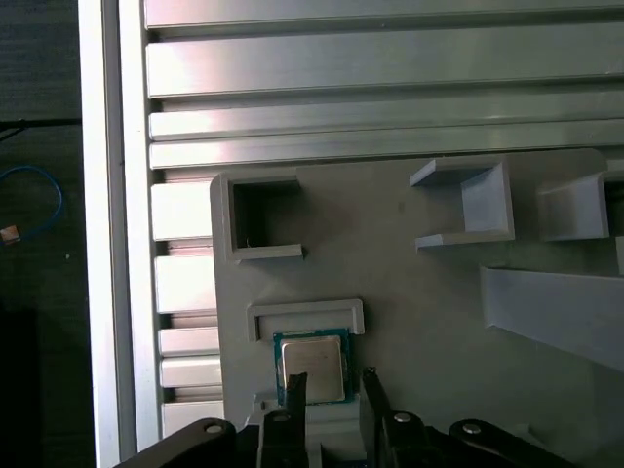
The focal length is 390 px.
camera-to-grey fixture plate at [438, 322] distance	20 centimeters
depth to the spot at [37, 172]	107 centimeters
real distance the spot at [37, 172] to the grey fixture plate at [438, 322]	123 centimeters
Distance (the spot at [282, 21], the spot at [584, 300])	20 centimeters
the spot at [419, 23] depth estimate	22 centimeters
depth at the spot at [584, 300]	13 centimeters
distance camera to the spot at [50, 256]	106 centimeters
